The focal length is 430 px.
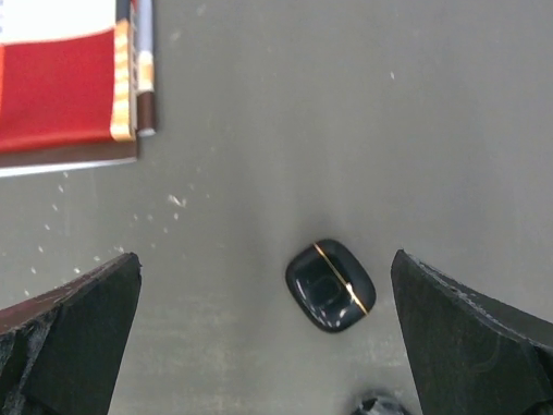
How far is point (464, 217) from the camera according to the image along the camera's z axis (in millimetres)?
274

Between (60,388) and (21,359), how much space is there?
0.062 feet

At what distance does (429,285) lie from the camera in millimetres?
115

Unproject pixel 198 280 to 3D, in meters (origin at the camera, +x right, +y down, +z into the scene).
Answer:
(-0.051, 0.048, 0.279)

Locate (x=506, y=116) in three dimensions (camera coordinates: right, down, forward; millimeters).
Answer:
(154, -61, 283)

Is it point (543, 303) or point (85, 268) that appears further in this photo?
point (85, 268)

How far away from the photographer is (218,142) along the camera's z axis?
294 mm

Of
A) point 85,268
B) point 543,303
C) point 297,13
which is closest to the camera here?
point 543,303

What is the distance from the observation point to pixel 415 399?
0.258 meters

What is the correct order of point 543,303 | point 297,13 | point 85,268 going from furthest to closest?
point 297,13
point 85,268
point 543,303

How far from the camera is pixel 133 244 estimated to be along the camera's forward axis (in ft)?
0.938

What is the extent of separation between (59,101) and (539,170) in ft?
1.079

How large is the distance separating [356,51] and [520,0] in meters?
0.121

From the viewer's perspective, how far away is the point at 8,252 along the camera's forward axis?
0.291 meters

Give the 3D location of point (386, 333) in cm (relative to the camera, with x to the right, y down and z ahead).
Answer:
(6.9, 7.9, 26.5)

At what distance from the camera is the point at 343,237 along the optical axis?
0.277 metres

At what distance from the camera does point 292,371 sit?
26.5 cm

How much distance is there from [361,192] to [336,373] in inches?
4.54

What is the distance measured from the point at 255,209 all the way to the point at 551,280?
7.56 inches

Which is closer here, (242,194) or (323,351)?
(323,351)

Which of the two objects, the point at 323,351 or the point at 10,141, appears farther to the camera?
the point at 10,141

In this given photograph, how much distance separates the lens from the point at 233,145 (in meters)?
0.293

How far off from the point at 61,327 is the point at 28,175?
0.247m
